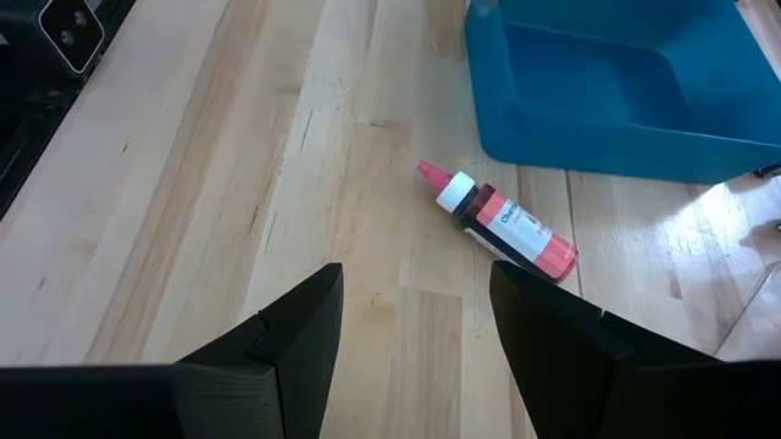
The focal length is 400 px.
[INFO] the small red bottle distance from fingertips (mm): 154
